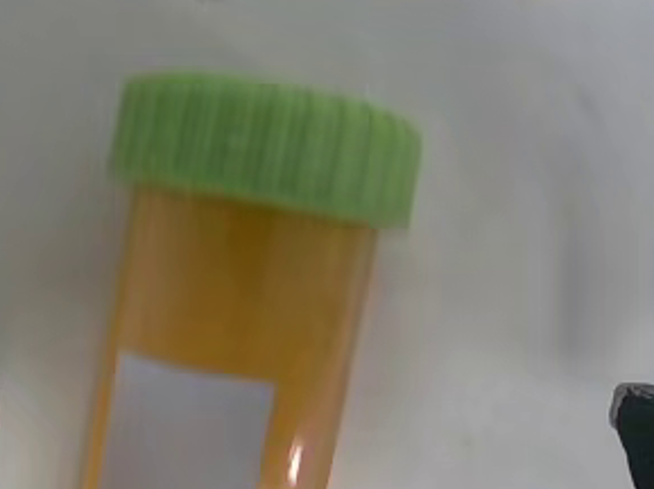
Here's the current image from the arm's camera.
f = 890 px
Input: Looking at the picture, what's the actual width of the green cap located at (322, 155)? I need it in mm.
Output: roughly 13 millimetres
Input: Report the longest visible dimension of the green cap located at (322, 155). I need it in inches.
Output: roughly 1.4 inches
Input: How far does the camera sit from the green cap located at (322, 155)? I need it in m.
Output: roughly 0.099 metres
